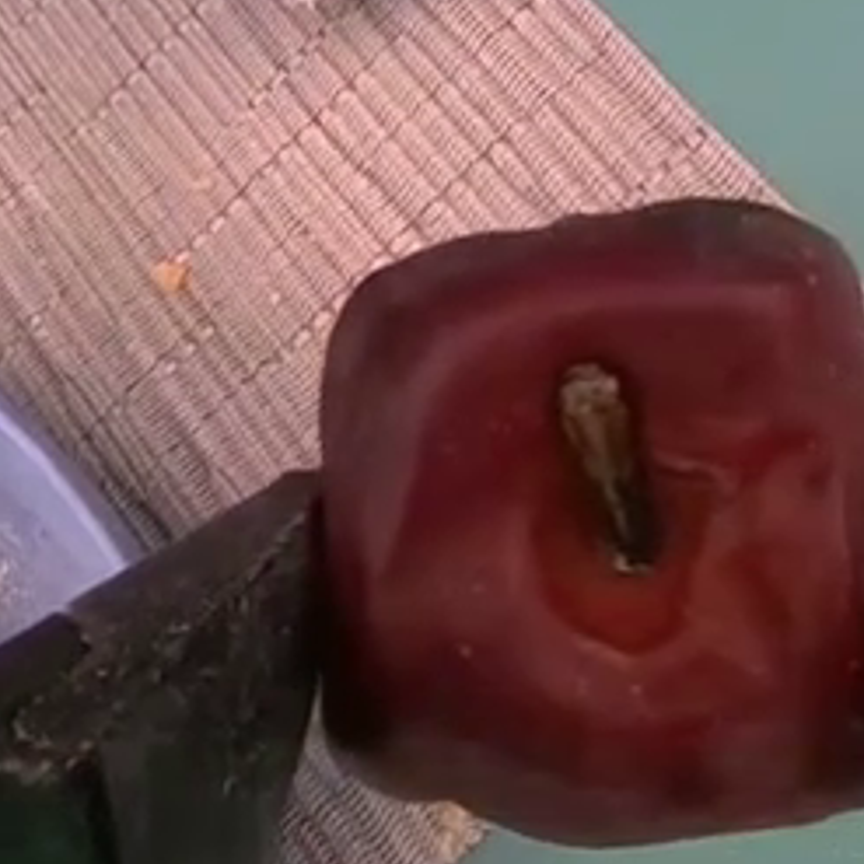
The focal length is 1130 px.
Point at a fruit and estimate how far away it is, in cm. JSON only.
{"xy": [620, 526], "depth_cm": 8.8}
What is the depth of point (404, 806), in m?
0.158
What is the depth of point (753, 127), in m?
0.157
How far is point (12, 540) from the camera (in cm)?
17.1
